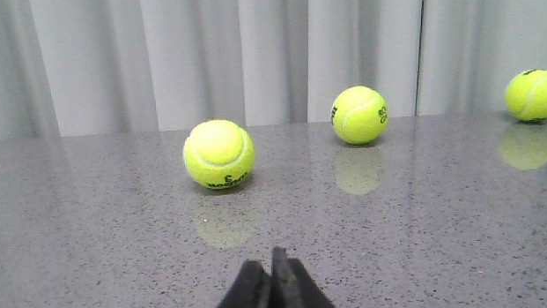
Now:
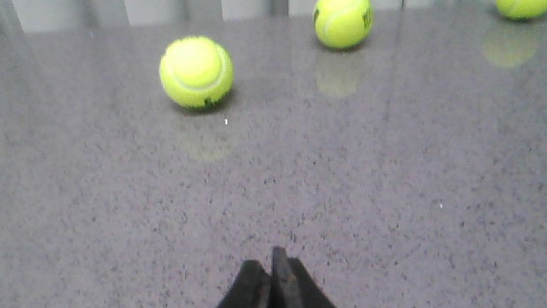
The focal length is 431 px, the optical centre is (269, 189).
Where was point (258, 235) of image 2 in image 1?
hidden
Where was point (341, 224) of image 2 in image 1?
[370, 288]
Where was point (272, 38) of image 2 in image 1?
[292, 138]
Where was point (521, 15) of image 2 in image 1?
[534, 116]
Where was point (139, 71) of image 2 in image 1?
[163, 162]
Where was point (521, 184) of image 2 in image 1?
out of view
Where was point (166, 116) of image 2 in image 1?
[185, 196]
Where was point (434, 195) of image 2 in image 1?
[472, 262]
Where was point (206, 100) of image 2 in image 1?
[226, 177]
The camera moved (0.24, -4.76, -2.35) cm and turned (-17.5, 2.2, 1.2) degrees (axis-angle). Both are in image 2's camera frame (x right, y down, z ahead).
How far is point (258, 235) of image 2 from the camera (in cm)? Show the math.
Same point in image 1: hidden, so can't triangulate
Depth by eye: about 29.7 cm
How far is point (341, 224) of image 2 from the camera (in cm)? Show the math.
Same point in image 1: (370, 288)
Lens distortion: small
Corrected for the turn = (370, 288) rotated by (17.5, -2.2, -1.2) degrees = (351, 152)
Disparity in y = 152 - 224 = -72 px
Pixels from centre = 152 - 189 = -37 px
Depth = (focal length * move down - pixels from centre * move ahead) / disparity = (431 * (-4.76) - (-37) * (-2.35)) / (-72) = (-2051.56 - 86.95) / (-72) = -2138.51 / (-72) = 29.7 cm
